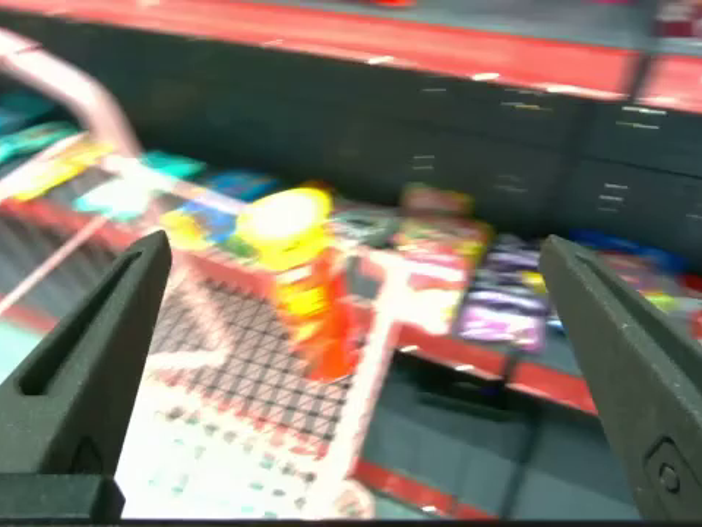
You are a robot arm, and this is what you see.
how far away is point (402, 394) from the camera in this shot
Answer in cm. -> 108.4
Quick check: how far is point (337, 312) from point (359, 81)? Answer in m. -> 0.513
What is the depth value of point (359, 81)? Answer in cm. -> 83.6
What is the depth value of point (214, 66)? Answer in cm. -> 92.6
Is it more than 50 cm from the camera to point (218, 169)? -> yes
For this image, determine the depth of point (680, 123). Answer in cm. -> 69.5
